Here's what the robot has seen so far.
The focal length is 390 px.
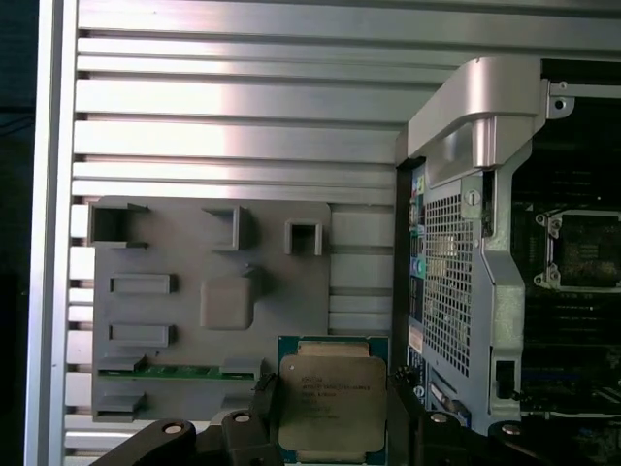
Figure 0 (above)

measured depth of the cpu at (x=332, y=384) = 15.3 centimeters.
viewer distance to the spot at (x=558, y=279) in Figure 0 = 34.5 centimeters.
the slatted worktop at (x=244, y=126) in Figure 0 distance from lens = 36.3 centimeters.
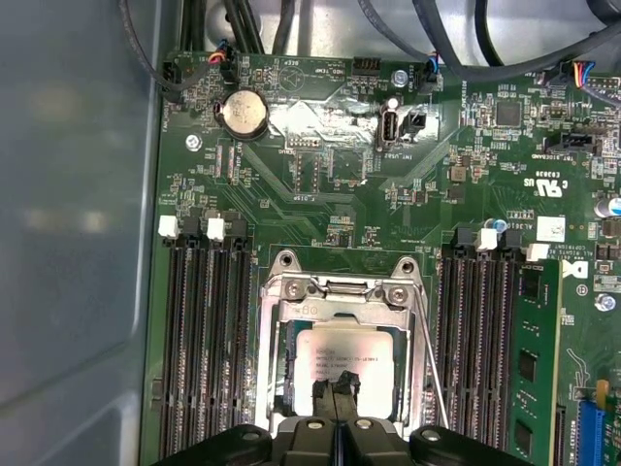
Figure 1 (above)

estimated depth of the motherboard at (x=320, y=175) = 18.1 centimeters.
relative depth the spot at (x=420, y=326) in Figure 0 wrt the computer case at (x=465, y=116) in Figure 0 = 10.8 centimeters.
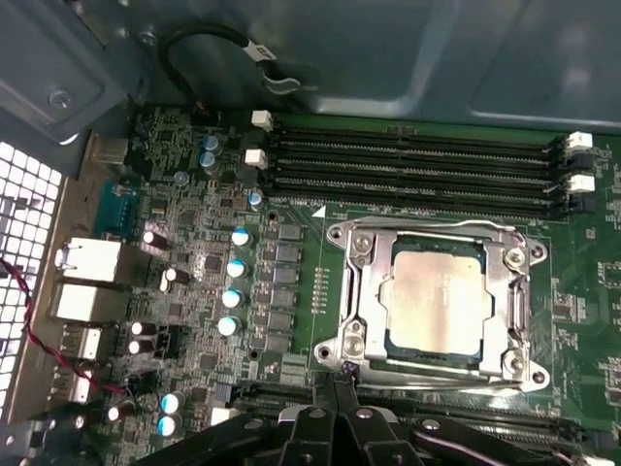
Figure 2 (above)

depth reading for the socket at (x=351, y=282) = 18.0 centimeters.
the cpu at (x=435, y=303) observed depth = 17.2 centimeters.
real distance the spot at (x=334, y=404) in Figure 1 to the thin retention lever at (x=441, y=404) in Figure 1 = 6.8 centimeters.
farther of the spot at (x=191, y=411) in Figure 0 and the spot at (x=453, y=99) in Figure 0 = The spot at (x=191, y=411) in Figure 0.
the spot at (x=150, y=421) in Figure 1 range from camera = 17.8 centimeters.
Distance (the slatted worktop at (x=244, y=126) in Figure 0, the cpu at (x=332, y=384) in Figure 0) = 27.5 centimeters.
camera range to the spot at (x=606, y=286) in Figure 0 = 34.8 centimeters.
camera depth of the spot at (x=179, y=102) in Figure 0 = 36.2 centimeters.
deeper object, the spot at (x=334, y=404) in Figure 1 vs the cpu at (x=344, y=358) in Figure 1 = The cpu at (x=344, y=358) in Figure 1.
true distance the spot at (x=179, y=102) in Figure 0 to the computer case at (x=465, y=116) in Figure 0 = 26.6 centimeters.
